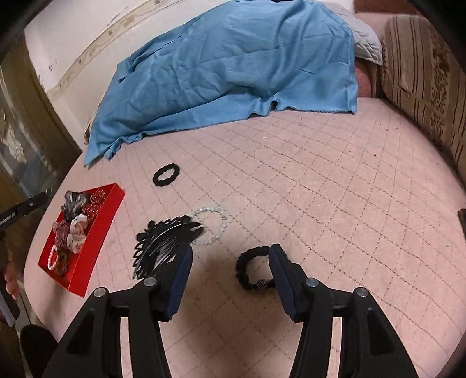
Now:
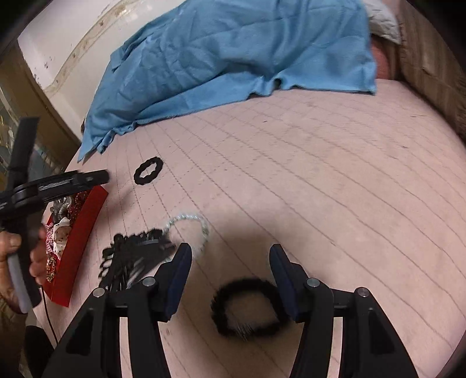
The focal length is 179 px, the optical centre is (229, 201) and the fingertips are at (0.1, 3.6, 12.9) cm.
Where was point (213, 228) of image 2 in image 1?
[231, 216]
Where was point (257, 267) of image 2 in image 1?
[268, 241]
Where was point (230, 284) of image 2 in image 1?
[248, 253]
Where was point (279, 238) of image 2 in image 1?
[280, 221]
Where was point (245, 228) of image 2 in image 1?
[255, 215]
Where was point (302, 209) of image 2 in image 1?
[296, 201]
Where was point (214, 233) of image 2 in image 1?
[232, 219]
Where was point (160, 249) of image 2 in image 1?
[190, 231]
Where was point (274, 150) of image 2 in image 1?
[273, 160]
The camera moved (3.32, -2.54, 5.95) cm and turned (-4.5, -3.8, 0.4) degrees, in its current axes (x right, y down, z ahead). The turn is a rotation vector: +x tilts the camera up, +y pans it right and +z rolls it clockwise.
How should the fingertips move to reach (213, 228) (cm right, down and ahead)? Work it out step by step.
In image 1: (231, 216)
Lens distortion: small
Corrected for the turn = (231, 216) rotated by (4.5, 3.8, -0.4) degrees = (243, 202)
Shift in x = 243 - 213 = 30 px
Pixels from centre = 243 - 229 = 14 px
Depth = (focal length × move right - pixels from centre × move ahead) / shift = (179 × 3.32 - 14 × 5.95) / 30 = (594.28 - 83.3) / 30 = 510.98 / 30 = 17.0 cm
Right of the camera = (x - centre x) × depth / focal length = (213 - 229) × 17.0 / 179 = -1.5 cm
Down from the camera = (y - centre y) × depth / focal length = (228 - 201) × 17.0 / 179 = 2.6 cm
From the fingertips = (right, down, depth) - fingertips = (-1.5, 2.6, 17.0) - (0.1, 3.6, 12.9) = (-1.6, -1.0, 4.1) cm
Between the fingers? no
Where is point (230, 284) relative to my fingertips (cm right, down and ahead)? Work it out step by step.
In image 1: (248, 253)
Lens distortion: too large to triangulate
Depth by eye ≈ 13.4 cm
Right of the camera ≈ 0.0 cm
Down from the camera ≈ 6.8 cm
From the fingertips = (right, down, depth) - fingertips = (0.0, 6.8, 13.4) - (0.1, 3.6, 12.9) = (-0.1, 3.2, 0.5) cm
Between the fingers? no
